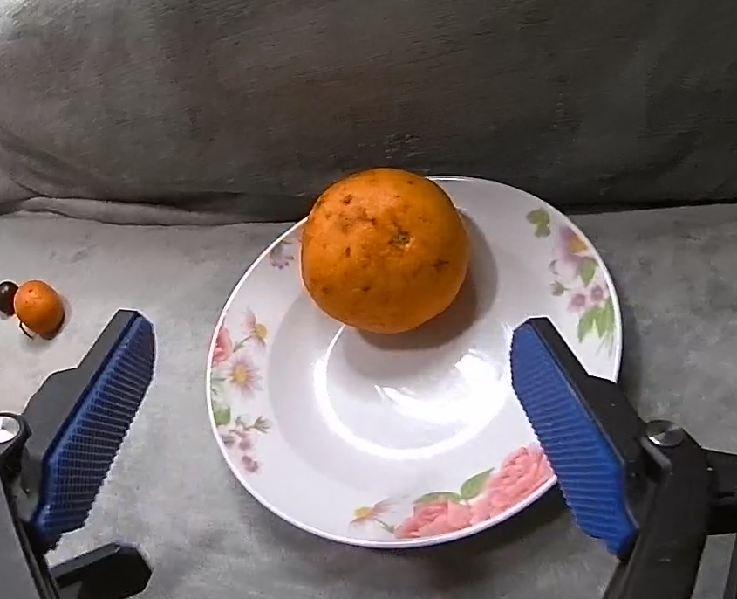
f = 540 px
Check whether the distance from the camera to the floral plate seen at (412, 500) is below 10 centimeters. Yes or no? No
depth of the spot at (427, 492) Approximately 19.8 centimeters
how far away is the spot at (251, 4) from the camera in this shot Approximately 20.3 centimeters
Estimate the distance between the camera and the spot at (167, 455). Approximately 25.2 centimeters
Please tell me the depth of the spot at (481, 463) as seen from the camera. Approximately 20.0 centimeters
Looking at this photo, is the spot at (431, 304) or the spot at (442, 505) farther from where the picture was taken? The spot at (431, 304)
